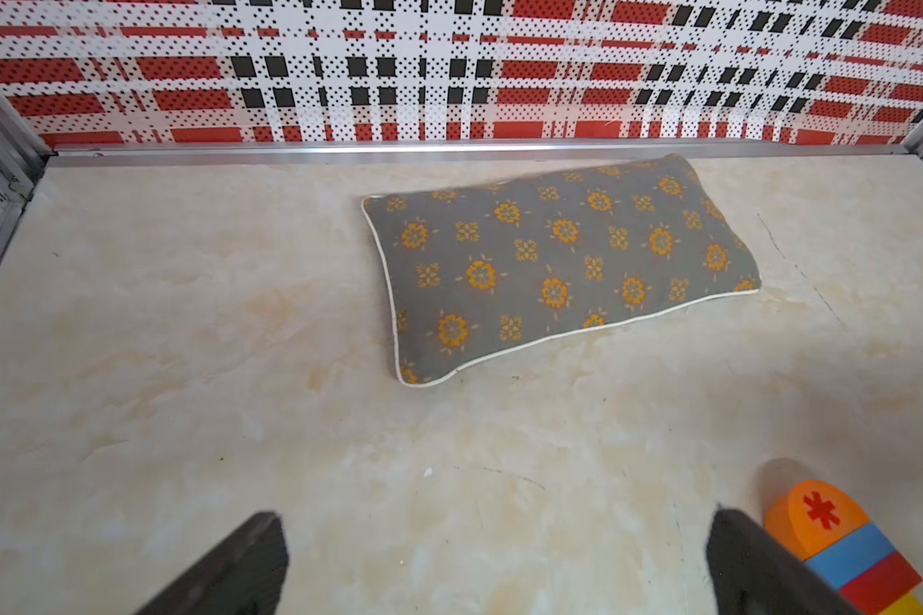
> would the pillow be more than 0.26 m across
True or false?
false
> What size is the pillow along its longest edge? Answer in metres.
roughly 0.332 m
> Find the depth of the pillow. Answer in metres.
roughly 0.370 m
